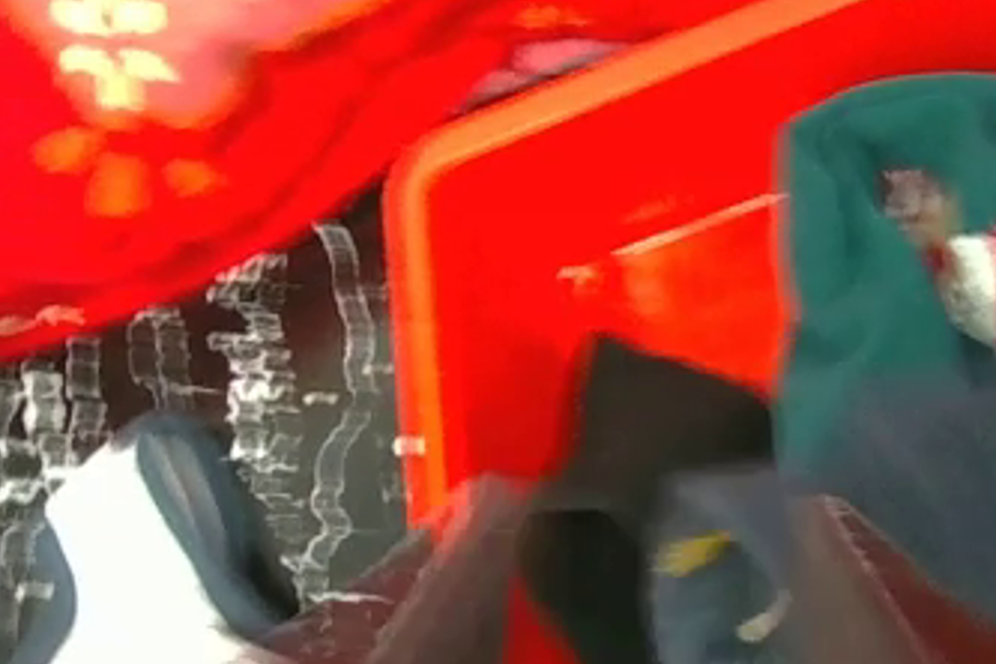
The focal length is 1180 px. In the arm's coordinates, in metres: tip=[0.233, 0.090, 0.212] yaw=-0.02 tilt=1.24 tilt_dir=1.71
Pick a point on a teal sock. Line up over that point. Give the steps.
Teal sock: pixel (958, 213)
Going straight down, the gripper lands at: (977, 657)
Offset right in the picture: about 0.018 m
Offset up in the picture: about 0.101 m
Picture right, in the arm's axes = (cos(yaw), sin(yaw)) = (cos(-0.02), sin(-0.02)) = (1.000, -0.020)
Picture up, in the arm's axes = (-sin(yaw), cos(yaw)) = (0.020, 1.000)
Move = offset right * picture right + offset up * picture up = 0.018 * (1.000, -0.020) + 0.101 * (0.020, 1.000) = (0.020, 0.101) m
Goal = tip + move = (0.233, 0.090) + (0.020, 0.101) = (0.253, 0.191) m
Length of the move = sqrt(0.020^2 + 0.101^2) = 0.103 m
Lined up already (within 0.02 m)? 0.103 >= 0.02, so no
